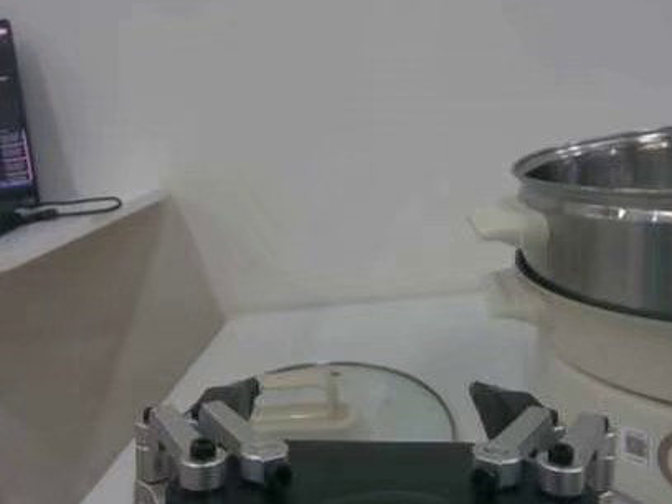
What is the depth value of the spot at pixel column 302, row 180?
77.6 cm
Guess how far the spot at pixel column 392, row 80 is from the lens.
72.3 cm
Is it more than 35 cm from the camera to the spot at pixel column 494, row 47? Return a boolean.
True
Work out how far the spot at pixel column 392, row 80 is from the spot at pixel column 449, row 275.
28.0 cm
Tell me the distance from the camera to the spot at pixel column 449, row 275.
77.4 cm
